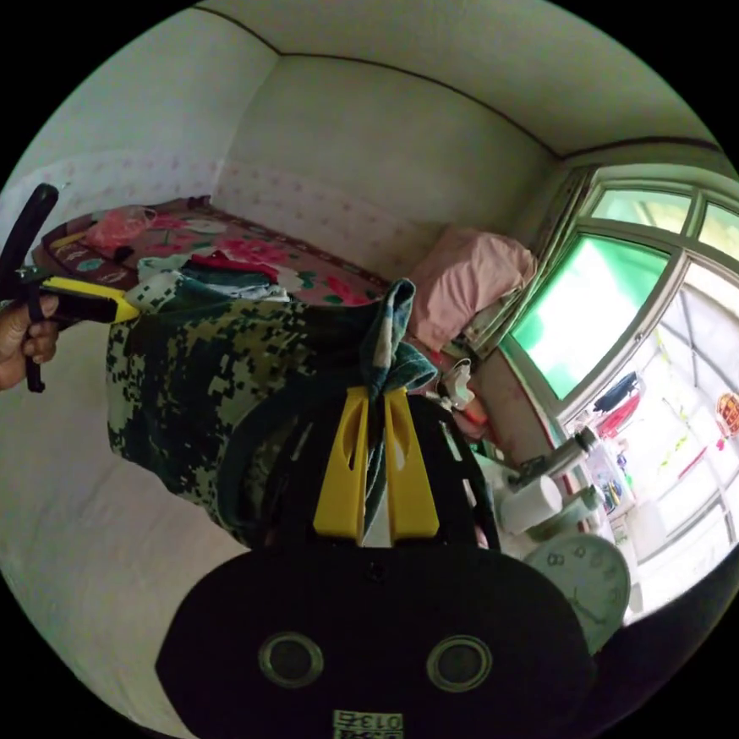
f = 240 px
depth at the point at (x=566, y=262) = 4.1 feet
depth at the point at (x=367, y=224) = 7.0 feet
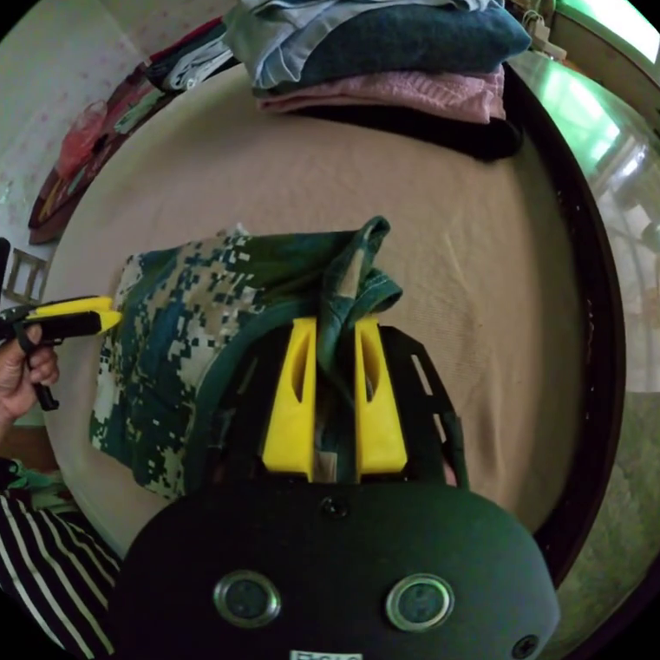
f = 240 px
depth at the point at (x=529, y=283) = 0.6 feet
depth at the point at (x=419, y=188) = 0.7 feet
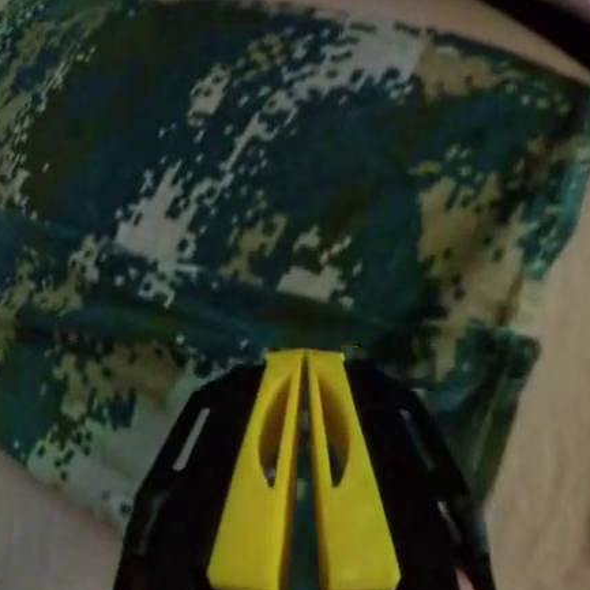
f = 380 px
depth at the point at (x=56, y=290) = 0.8 feet
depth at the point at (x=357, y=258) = 0.7 feet
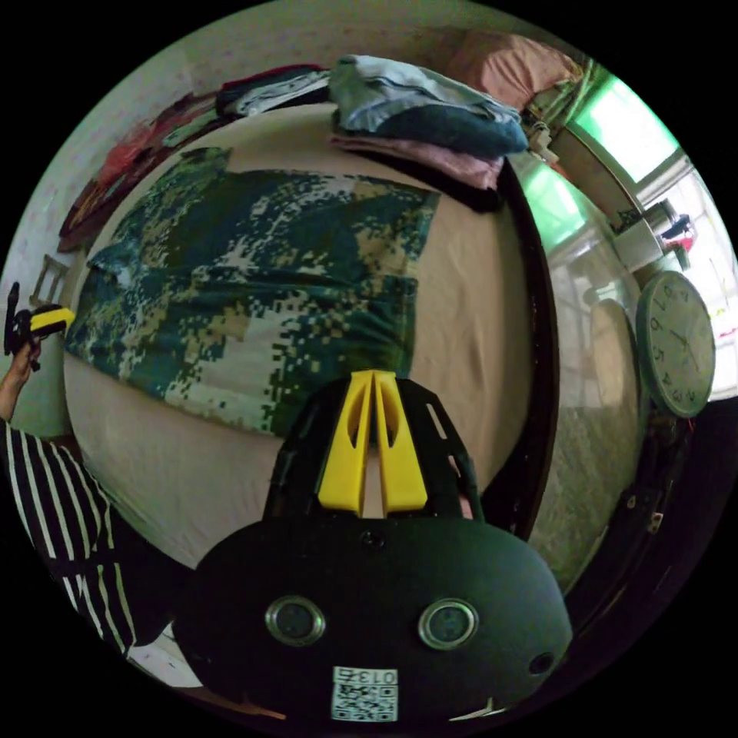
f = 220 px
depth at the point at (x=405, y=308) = 0.8 feet
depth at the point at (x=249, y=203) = 0.8 feet
